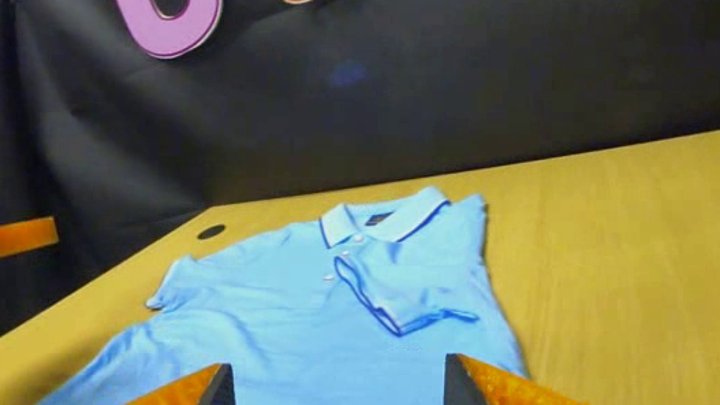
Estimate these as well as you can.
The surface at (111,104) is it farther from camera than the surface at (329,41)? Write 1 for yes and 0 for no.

1

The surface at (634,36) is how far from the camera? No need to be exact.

459 mm.

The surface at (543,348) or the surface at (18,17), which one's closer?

The surface at (543,348).

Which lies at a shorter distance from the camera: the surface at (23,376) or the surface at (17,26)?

The surface at (23,376).

